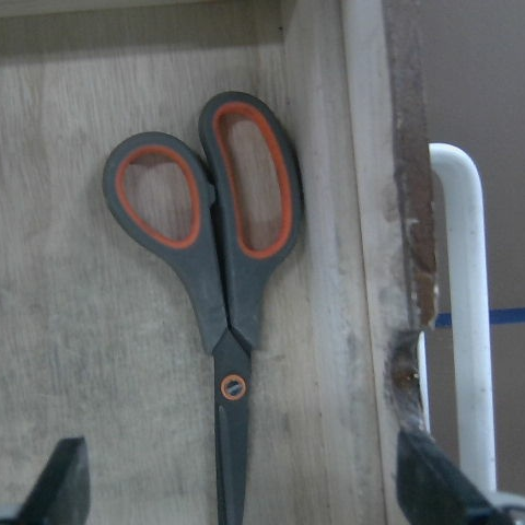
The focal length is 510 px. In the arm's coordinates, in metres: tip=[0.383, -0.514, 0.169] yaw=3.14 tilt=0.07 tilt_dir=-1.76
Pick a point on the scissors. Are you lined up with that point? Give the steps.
Scissors: pixel (224, 272)
Spot straight below the gripper: (229, 398)
Offset right in the image: about 0.000 m
Offset up in the image: about 0.052 m
Image right, in the arm's axes = (cos(yaw), sin(yaw)) = (cos(3.14), sin(3.14)) = (-1.000, 0.002)
Image up, in the arm's axes = (-sin(yaw), cos(yaw)) = (-0.002, -1.000)
Move = offset right * image right + offset up * image up = 0.000 * (-1.000, 0.002) + 0.052 * (-0.002, -1.000) = (0.000, -0.052) m
Target = tip + move = (0.383, -0.514) + (0.000, -0.052) = (0.383, -0.566) m
Length of the move = sqrt(0.000^2 + (-0.052)^2) = 0.052 m
Lined up (within 0.02 m)? 0.052 >= 0.02, so no
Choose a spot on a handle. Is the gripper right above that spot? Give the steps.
Handle: pixel (248, 267)
Spot straight below the gripper: (229, 398)
Offset right in the image: about 0.009 m
Offset up in the image: about 0.054 m
Image right, in the arm's axes = (cos(yaw), sin(yaw)) = (cos(3.14), sin(3.14)) = (-1.000, 0.002)
Image up, in the arm's axes = (-sin(yaw), cos(yaw)) = (-0.002, -1.000)
Move = offset right * image right + offset up * image up = 0.009 * (-1.000, 0.002) + 0.054 * (-0.002, -1.000) = (-0.009, -0.054) m
Target = tip + move = (0.383, -0.514) + (-0.009, -0.054) = (0.374, -0.568) m
Length of the move = sqrt((-0.009)^2 + (-0.054)^2) = 0.055 m
Lined up (within 0.02 m)? 0.055 >= 0.02, so no
